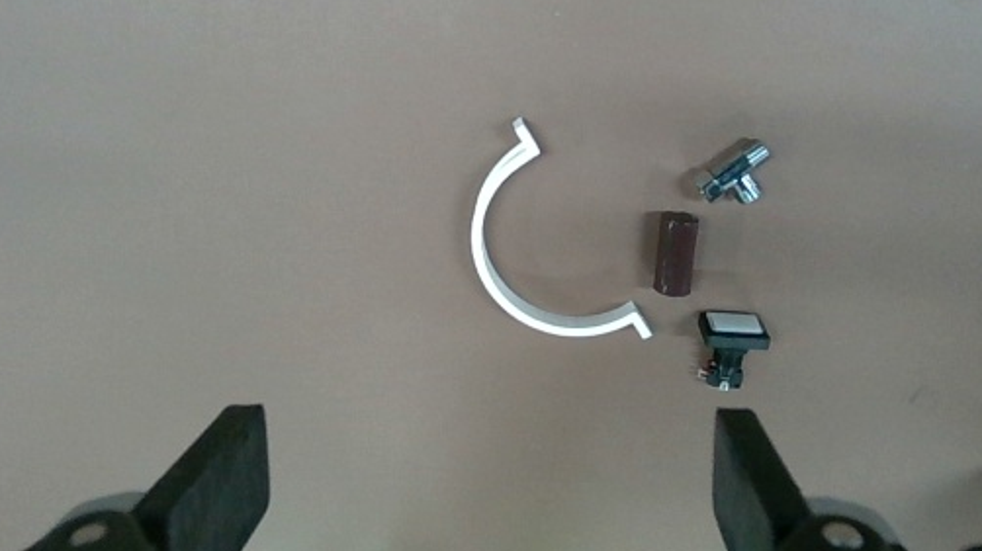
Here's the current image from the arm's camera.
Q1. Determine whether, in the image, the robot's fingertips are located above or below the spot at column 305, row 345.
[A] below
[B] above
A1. A

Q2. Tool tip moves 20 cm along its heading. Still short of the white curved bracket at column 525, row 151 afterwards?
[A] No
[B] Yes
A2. B

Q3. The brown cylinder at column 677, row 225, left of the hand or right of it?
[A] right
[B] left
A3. A

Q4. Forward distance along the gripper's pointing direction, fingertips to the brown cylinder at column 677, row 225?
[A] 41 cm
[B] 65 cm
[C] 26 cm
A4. A

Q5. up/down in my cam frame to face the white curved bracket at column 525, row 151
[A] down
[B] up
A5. B

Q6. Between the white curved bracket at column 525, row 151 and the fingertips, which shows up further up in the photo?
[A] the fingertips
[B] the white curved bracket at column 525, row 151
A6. B

